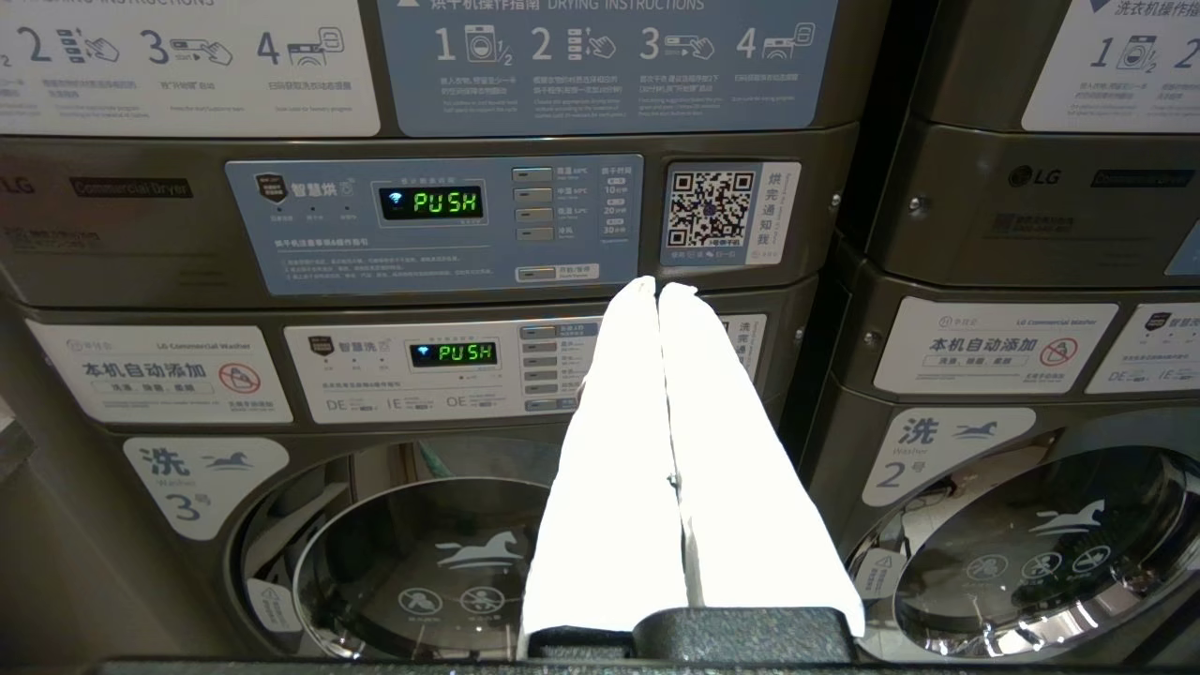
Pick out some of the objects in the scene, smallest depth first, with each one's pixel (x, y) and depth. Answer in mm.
1. stacked washer dryer: [324, 287], 467 mm
2. stacked washer dryer: [1001, 453], 672 mm

